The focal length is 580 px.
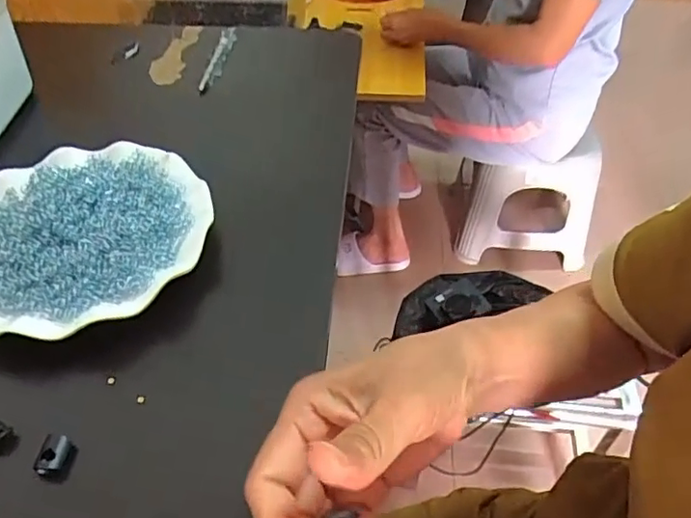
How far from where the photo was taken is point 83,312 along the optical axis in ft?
1.169

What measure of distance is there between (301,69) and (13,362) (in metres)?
0.485

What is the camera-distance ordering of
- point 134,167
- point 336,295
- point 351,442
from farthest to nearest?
point 336,295 → point 134,167 → point 351,442

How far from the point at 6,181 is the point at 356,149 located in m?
0.789

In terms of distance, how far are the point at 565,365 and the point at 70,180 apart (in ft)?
1.178

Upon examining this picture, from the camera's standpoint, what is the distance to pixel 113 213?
0.398m

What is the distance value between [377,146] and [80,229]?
0.840m

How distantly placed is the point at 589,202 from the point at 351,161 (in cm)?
51.0

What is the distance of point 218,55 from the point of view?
0.605 meters

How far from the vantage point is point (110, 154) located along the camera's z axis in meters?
0.447

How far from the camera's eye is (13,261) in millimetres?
370

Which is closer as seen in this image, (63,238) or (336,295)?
(63,238)

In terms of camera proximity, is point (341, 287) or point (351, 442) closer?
point (351, 442)

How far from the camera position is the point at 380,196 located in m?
1.251

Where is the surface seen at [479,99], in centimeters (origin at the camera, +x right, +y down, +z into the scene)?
(25.7, -30.6, 111.3)

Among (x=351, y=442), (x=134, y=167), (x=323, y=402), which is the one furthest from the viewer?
(x=134, y=167)

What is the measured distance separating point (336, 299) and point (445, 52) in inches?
22.12

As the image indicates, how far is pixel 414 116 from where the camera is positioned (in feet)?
3.667

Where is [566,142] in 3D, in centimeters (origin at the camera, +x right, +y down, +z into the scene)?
(41.6, -22.1, 109.6)

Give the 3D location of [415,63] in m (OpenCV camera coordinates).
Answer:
(0.134, -0.375, 1.105)

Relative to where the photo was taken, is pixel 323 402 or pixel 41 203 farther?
pixel 41 203

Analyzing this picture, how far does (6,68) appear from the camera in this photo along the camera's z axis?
1.704 feet

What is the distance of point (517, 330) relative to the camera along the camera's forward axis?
34.1 cm
